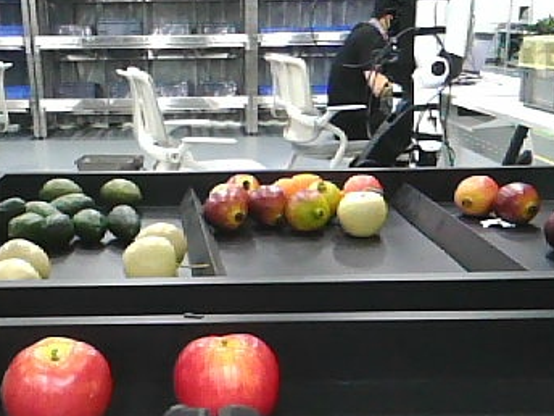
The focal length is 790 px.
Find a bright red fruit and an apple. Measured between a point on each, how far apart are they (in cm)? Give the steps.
Bright red fruit: at (223, 371), depth ≈ 70.2 cm
Apple: at (58, 384), depth ≈ 68.8 cm
Offset across the image ≈ 14.2 cm
Depth offset = 70.2 - 68.8 = 1.4 cm
Total distance = √(offset across the image² + depth offset²) = √(14.2² + 1.4²) = 14.3 cm
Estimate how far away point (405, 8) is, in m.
2.278
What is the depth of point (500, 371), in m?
0.835
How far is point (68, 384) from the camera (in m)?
0.691
